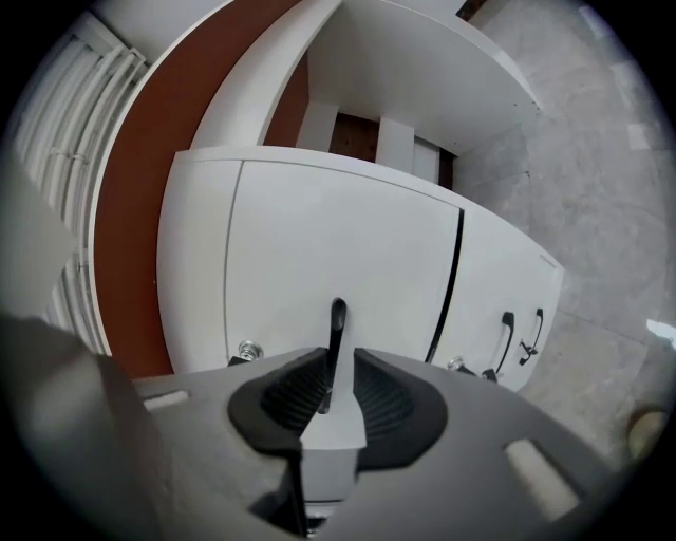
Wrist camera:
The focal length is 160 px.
### Guess how far the spot at pixel (364, 282) is from the lens.
[A] 38 mm
[B] 67 mm
[C] 117 mm
[D] 205 mm
[C]

### Could you estimate how far the spot at pixel (287, 222) is from the camera?
[A] 81 mm
[B] 173 mm
[C] 252 mm
[D] 118 mm
[D]

### how far away is the spot at pixel (277, 301) from the spot at pixel (455, 187)
[A] 910 mm
[B] 5668 mm
[C] 1674 mm
[D] 3081 mm
[A]

### how far is it the spot at pixel (287, 222) to the spot at pixel (364, 282)
[A] 21 mm
[B] 39 mm
[C] 11 mm
[D] 75 mm
[D]

### Depth-wise, which is further back, the spot at pixel (277, 301) or the spot at pixel (455, 187)?
[A] the spot at pixel (455, 187)
[B] the spot at pixel (277, 301)
[A]

### How far does the spot at pixel (327, 235) lie from the point of view of this shot?
[A] 121 mm
[B] 184 mm
[A]

